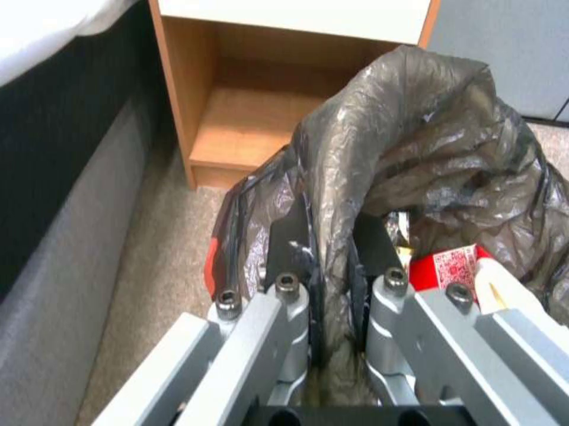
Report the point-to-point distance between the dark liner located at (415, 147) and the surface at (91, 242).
43.0cm
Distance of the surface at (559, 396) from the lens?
6.2cm
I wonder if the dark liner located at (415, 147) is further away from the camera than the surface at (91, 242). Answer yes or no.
no
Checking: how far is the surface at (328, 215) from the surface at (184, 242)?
48.0cm
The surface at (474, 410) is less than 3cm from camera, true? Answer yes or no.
no
